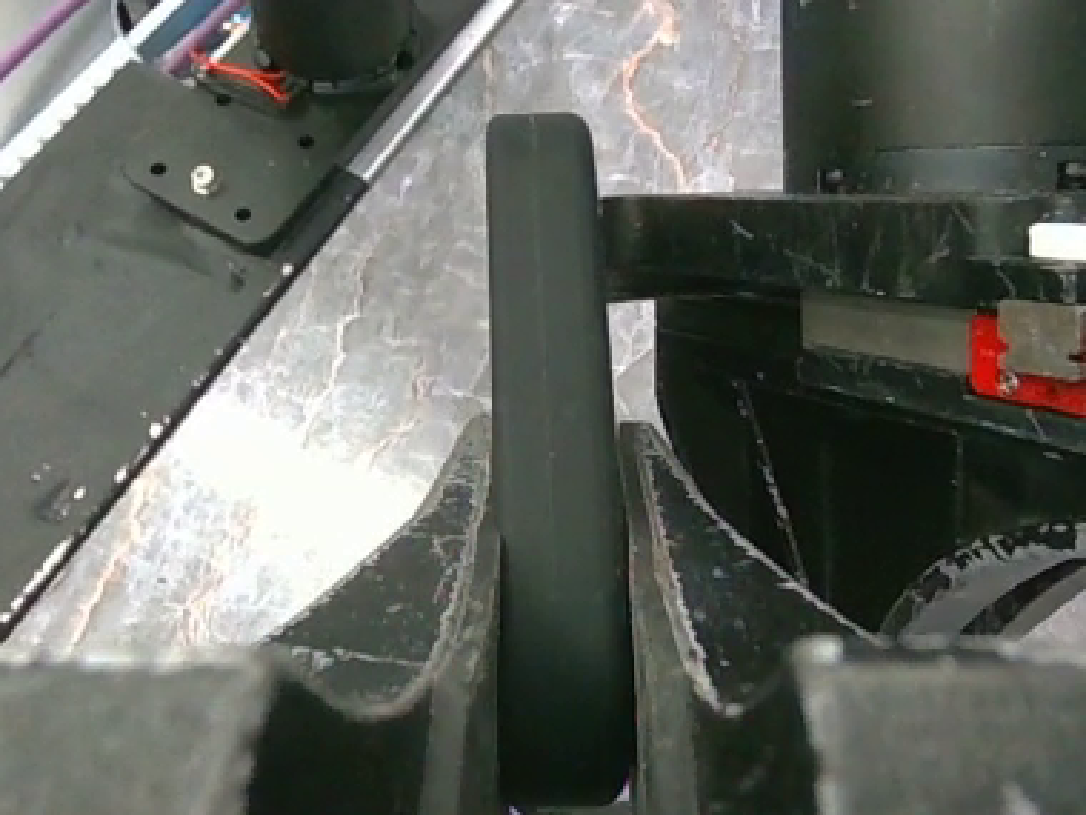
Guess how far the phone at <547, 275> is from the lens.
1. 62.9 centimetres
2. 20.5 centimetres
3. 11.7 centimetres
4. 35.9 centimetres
3
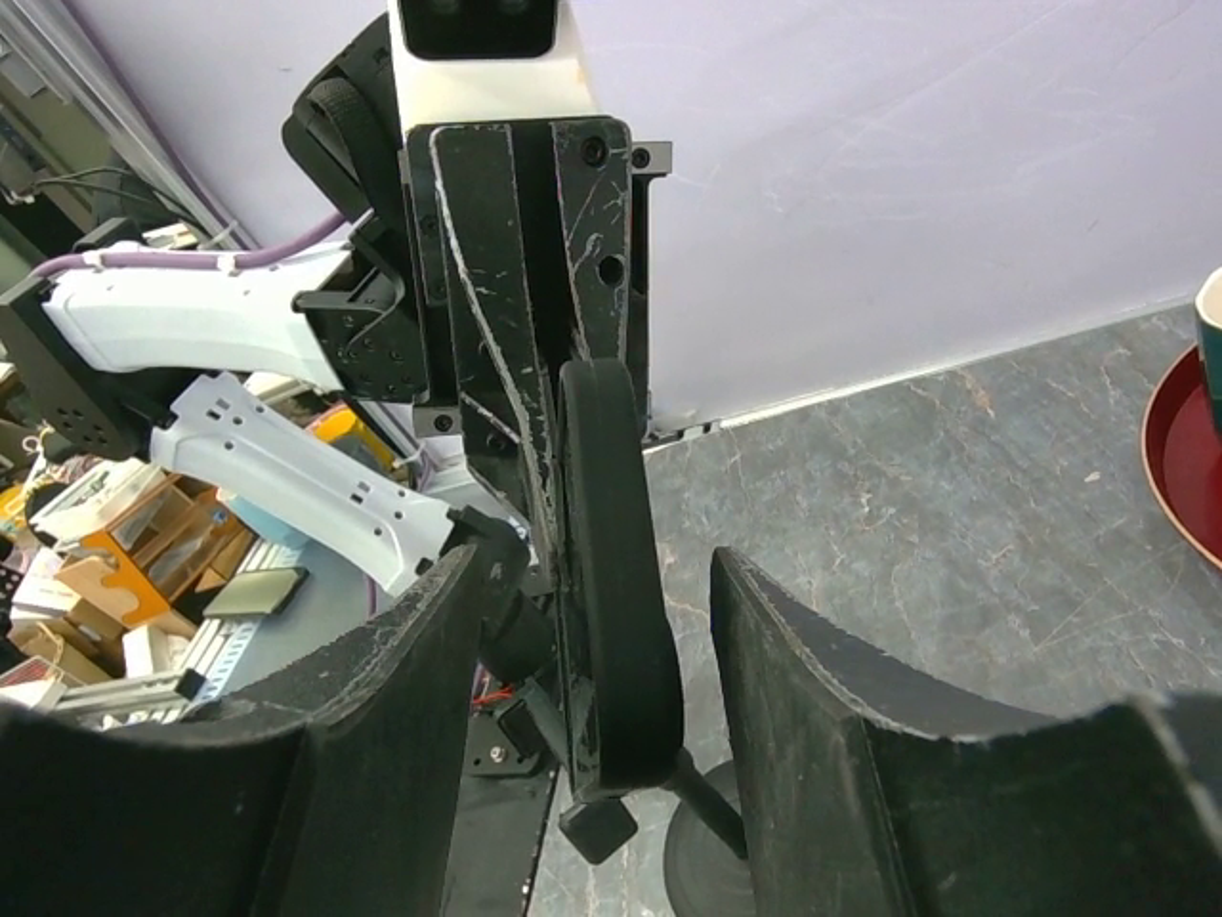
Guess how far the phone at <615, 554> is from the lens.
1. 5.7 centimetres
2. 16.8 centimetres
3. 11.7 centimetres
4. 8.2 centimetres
3
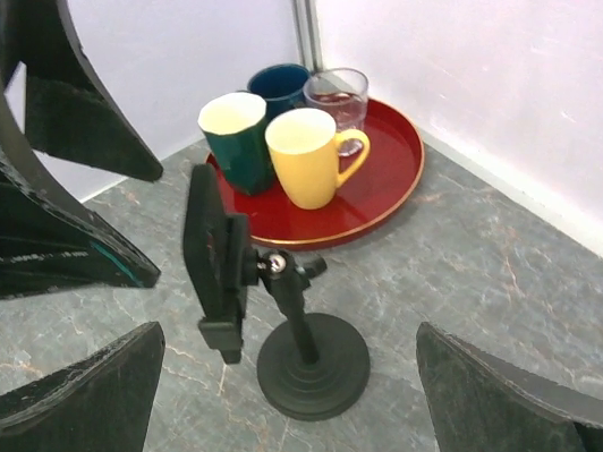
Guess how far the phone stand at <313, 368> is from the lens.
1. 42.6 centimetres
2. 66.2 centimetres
1
